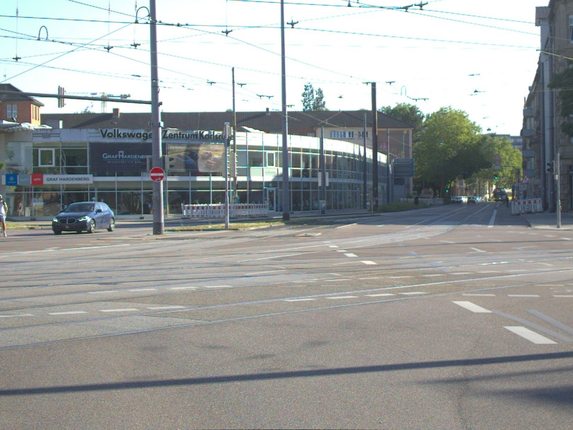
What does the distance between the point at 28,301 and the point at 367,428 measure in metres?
10.7

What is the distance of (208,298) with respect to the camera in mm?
18315

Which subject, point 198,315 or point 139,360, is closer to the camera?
point 139,360

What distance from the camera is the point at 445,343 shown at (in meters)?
13.3

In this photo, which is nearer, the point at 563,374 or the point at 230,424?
the point at 230,424

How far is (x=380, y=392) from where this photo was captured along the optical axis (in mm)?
10060

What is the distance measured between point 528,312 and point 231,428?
8707 millimetres

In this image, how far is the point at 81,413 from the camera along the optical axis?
29.3ft

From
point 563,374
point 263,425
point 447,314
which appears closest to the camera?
point 263,425

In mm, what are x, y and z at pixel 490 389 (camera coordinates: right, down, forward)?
(1701, 1448, 10254)

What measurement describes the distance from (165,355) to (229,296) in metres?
6.88

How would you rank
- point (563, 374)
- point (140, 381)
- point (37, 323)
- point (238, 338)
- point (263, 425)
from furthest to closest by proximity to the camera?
point (37, 323)
point (238, 338)
point (563, 374)
point (140, 381)
point (263, 425)

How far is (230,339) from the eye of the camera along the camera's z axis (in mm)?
13324

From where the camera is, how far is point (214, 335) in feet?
44.7

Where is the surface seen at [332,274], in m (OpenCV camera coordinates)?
(0.89, 1.14, 23.80)

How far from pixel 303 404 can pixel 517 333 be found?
544 centimetres

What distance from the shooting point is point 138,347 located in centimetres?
1256

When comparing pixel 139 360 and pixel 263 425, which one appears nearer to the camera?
pixel 263 425

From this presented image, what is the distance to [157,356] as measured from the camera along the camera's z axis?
11.9m

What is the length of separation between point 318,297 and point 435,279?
4050 mm

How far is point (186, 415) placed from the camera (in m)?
8.85

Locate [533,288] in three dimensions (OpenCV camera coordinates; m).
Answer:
(4.00, 1.18, 19.87)

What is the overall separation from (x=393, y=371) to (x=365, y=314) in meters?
4.68
